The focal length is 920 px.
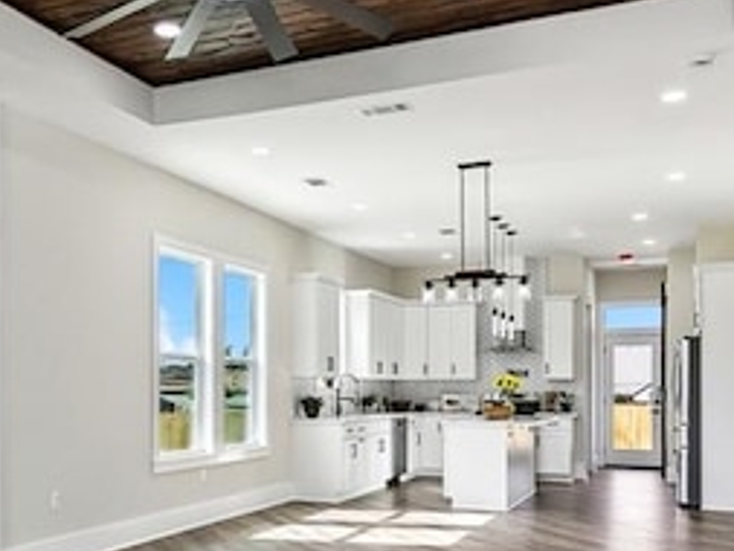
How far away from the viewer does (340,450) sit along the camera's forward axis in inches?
366

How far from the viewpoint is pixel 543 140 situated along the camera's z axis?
21.8ft

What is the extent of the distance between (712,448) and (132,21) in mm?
6742

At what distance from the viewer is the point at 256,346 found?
28.8 feet

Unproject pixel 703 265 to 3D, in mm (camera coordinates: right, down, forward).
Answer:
(3157, -51, 9292)

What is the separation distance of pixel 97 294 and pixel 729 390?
5.99m

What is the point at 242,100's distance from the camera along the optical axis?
5.89m

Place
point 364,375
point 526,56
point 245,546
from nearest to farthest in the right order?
point 526,56 → point 245,546 → point 364,375

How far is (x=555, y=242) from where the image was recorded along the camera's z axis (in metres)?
11.5

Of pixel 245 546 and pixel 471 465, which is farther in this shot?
pixel 471 465

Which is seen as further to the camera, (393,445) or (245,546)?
(393,445)

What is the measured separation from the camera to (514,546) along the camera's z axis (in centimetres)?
670

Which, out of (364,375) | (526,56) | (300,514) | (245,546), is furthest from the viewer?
(364,375)

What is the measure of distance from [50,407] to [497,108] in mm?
3405

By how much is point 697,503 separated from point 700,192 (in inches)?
115

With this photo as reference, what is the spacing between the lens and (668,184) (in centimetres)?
819

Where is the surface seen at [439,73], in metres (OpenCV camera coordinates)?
(0.38, -1.11, 5.41)

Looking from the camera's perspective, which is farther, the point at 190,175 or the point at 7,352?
the point at 190,175

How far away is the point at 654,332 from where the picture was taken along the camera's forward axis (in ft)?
47.2

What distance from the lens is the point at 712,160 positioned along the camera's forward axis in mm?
7402

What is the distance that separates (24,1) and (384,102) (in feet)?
7.00

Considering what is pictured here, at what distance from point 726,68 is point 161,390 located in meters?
4.50

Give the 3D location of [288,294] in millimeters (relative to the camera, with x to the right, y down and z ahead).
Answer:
(-839, 214, 9501)
